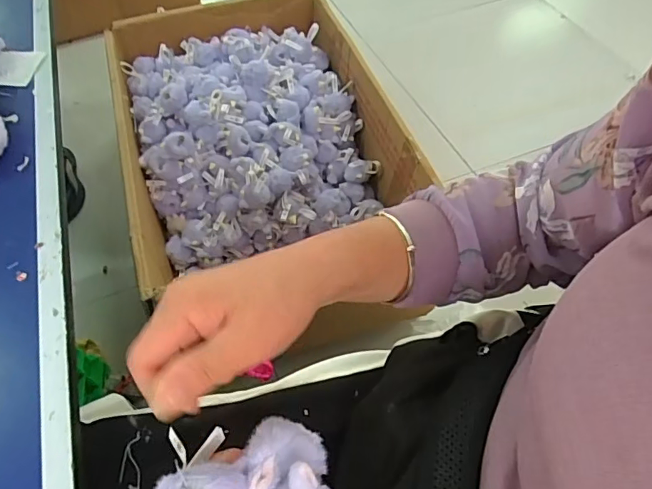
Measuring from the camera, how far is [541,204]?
1.175 ft

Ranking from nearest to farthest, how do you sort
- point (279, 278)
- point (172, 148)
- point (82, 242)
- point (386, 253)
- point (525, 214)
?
1. point (279, 278)
2. point (386, 253)
3. point (525, 214)
4. point (172, 148)
5. point (82, 242)

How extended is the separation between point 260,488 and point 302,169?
2.386ft

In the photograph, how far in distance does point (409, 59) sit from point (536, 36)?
40.0cm

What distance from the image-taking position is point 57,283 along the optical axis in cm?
37.1

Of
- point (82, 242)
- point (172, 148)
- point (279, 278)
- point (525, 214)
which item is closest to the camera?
point (279, 278)

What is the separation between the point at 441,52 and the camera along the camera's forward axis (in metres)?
1.492

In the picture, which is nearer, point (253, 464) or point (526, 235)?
point (253, 464)

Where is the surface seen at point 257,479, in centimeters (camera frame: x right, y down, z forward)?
(-3.9, 13.3, 27.4)

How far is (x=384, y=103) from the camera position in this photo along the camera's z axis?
0.895 metres

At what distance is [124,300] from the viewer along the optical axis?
97.8 centimetres

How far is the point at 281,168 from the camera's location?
0.936 m

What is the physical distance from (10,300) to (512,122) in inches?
47.31

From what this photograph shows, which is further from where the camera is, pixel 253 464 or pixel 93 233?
pixel 93 233

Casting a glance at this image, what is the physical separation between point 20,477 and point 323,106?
83.8cm

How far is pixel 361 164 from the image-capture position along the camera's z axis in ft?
3.193

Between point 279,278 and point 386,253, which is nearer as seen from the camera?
point 279,278

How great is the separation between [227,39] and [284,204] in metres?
0.391

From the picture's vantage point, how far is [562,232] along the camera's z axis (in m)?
0.349

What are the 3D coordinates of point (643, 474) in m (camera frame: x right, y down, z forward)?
(0.123, 0.090, 0.200)

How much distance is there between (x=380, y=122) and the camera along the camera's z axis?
914mm

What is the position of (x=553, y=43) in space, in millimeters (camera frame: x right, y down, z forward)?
(683, -607, 1537)

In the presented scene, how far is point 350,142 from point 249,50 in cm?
28.9
